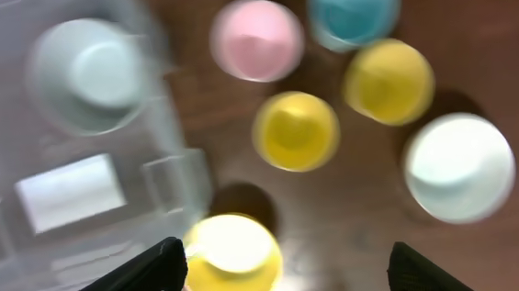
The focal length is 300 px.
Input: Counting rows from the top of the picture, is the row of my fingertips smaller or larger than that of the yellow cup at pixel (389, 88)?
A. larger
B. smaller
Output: A
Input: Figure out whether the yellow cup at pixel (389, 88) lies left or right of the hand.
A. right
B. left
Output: A
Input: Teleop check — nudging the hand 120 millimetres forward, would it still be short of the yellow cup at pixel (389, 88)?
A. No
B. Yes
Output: B
